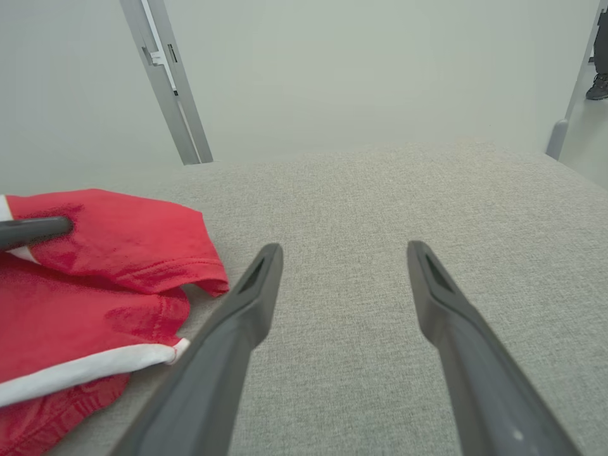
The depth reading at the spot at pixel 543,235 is 249 mm.
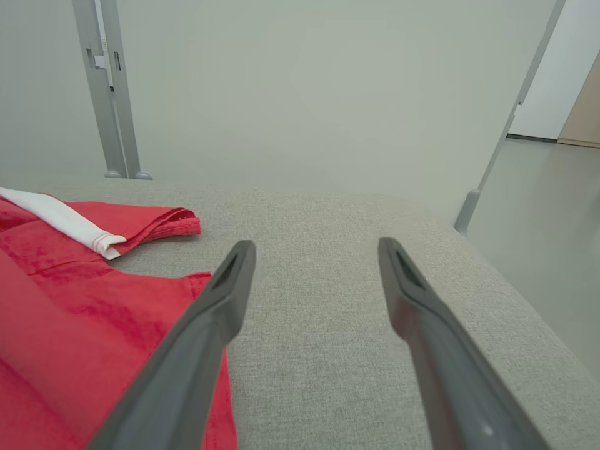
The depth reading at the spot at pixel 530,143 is 2929 mm.
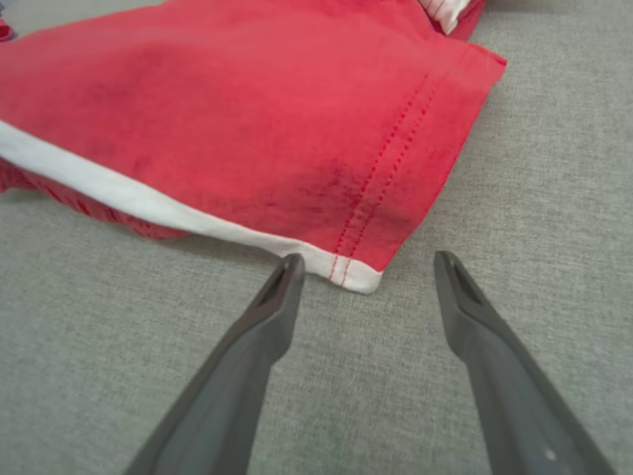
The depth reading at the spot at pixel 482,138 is 131 mm.
